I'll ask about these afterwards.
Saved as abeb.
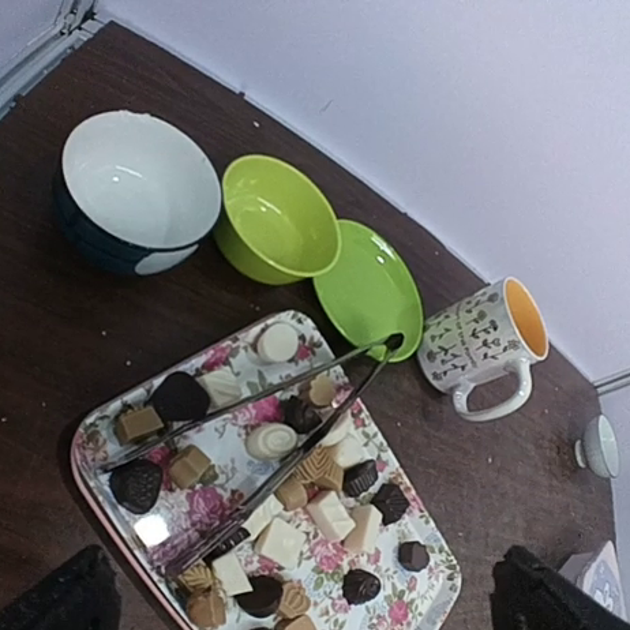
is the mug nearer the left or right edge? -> right
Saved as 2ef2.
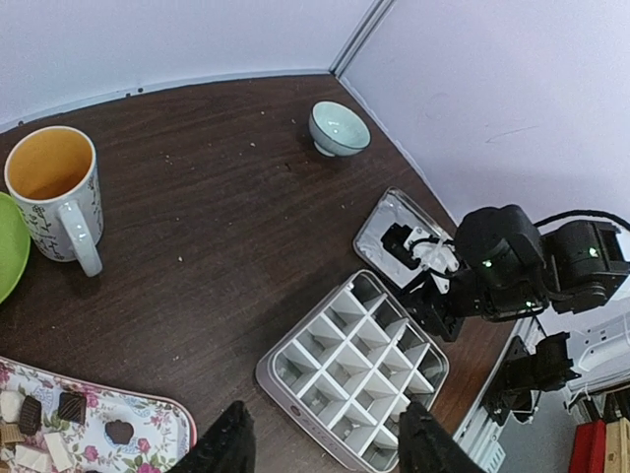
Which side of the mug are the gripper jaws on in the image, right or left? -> right
